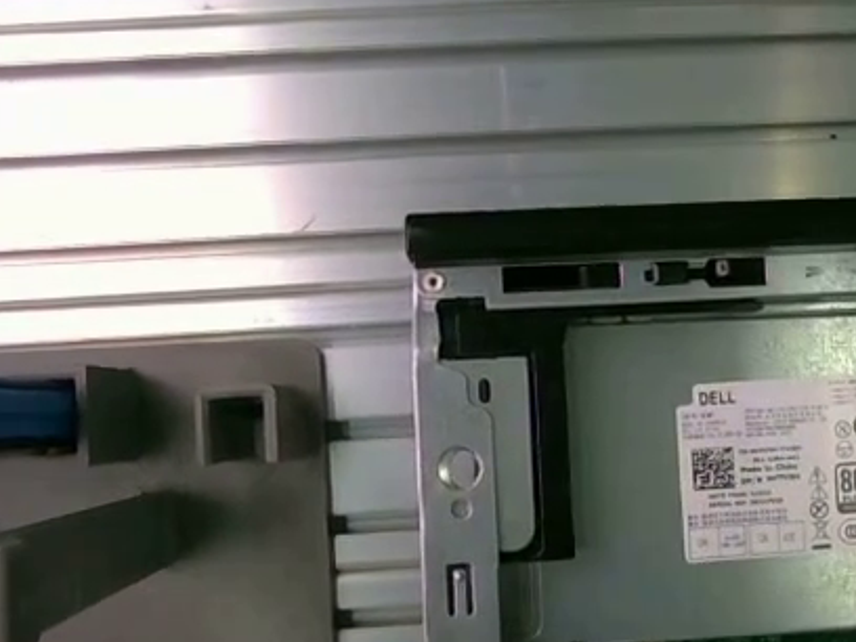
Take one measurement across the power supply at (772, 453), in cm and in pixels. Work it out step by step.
Actual span ≈ 7.8 cm
Endpoints: (764, 305), (783, 631)
Span in pixels = √((783 - 764)² + (631 - 305)²) = 327 px
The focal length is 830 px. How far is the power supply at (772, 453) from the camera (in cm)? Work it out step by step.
Depth = focal length × actual span / span in pixels = 830 × 7.8 / 327 = 19.8 cm
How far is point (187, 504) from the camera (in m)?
0.343
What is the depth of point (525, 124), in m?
0.357
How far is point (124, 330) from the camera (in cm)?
34.8
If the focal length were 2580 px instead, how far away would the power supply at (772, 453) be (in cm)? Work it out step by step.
Depth = focal length × actual span / span in pixels = 2580 × 7.8 / 327 = 61.5 cm
